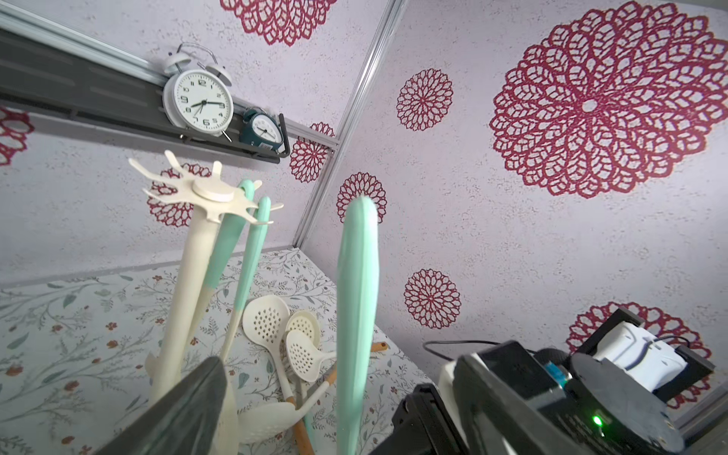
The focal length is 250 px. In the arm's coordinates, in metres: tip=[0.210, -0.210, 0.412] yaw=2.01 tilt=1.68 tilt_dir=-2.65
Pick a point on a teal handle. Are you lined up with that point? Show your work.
Teal handle: at (259, 229)
Where the gripper would land, going straight down: (346, 369)
Gap right in the picture: about -0.065 m
Gap up in the picture: about 0.109 m
Picture right, in the arm's axes = (cos(yaw), sin(yaw)) = (cos(2.01), sin(2.01)) = (-0.425, 0.905)
Picture up, in the arm's axes = (-sin(yaw), cos(yaw)) = (-0.905, -0.425)
Move = gap right * picture right + gap up * picture up = -0.065 * (-0.425, 0.905) + 0.109 * (-0.905, -0.425) = (-0.071, -0.105) m
Goal = tip + move = (0.210, -0.210) + (-0.071, -0.105) = (0.139, -0.315) m
Length of the move = sqrt((-0.071)^2 + (-0.105)^2) = 0.127 m
Lined up (within 0.02 m)? 0.127 >= 0.02, so no
